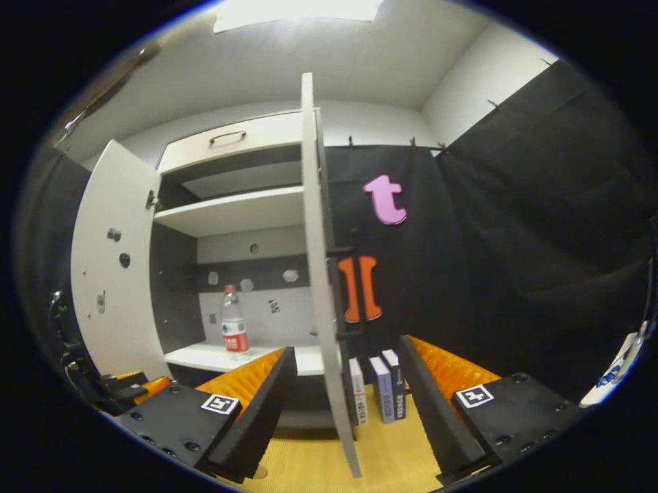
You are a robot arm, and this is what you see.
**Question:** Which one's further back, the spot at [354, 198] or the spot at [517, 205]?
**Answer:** spot at [354, 198]

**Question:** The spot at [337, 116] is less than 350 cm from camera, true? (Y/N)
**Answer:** Y

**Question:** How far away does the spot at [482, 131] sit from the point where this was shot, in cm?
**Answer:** 78.3

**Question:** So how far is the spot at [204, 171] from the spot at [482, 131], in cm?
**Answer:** 126.9

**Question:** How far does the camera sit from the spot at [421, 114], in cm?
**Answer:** 201.5

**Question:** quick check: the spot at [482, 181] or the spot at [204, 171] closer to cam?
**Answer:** spot at [204, 171]

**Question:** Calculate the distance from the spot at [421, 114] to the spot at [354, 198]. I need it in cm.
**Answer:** 207.8

